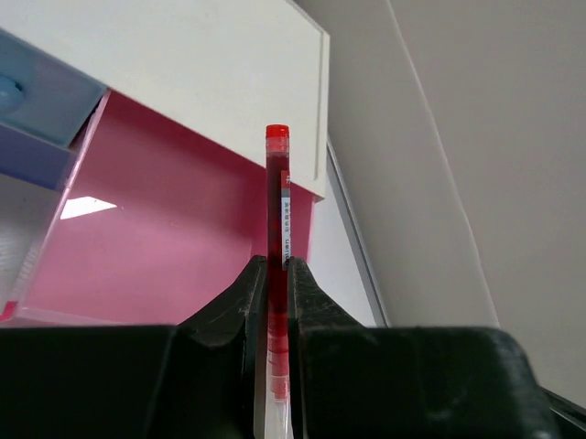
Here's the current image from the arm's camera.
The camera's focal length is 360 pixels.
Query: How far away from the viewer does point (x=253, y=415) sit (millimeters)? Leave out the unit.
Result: 73
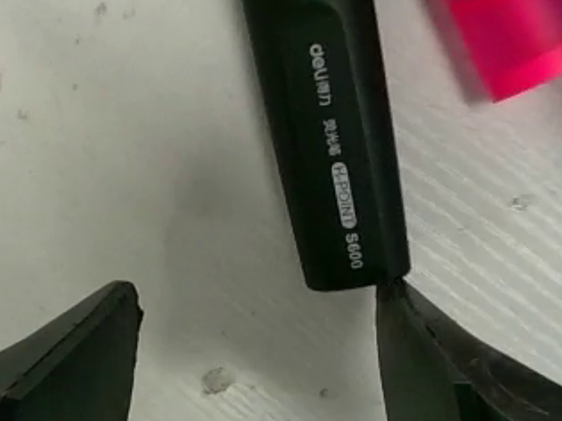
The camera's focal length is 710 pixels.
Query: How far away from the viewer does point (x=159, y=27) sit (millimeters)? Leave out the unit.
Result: 161
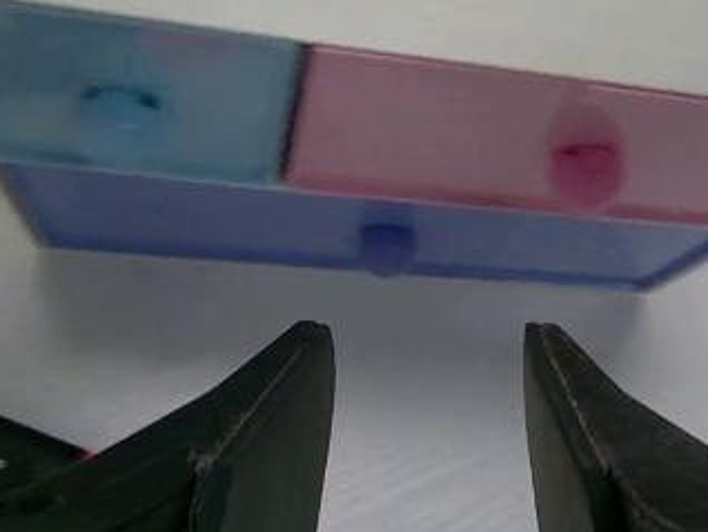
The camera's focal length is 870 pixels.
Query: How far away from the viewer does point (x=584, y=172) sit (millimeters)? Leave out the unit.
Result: 213
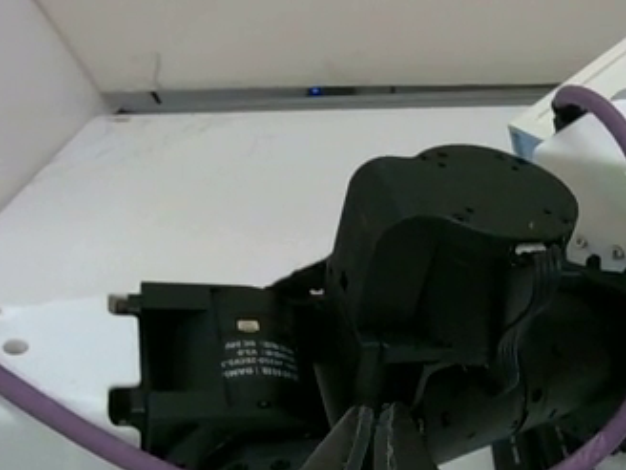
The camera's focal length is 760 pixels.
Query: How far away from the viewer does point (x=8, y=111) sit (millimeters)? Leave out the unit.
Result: 924
